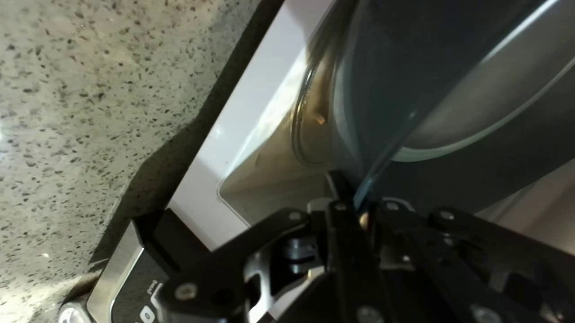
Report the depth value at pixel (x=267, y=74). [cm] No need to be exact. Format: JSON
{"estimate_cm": 20}
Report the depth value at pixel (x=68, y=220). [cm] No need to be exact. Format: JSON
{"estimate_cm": 21}
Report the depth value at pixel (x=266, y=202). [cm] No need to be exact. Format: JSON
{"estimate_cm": 26}
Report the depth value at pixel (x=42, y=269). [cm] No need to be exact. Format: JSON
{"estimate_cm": 22}
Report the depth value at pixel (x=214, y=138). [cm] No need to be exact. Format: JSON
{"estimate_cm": 22}
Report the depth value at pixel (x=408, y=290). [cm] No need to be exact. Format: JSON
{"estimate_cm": 9}
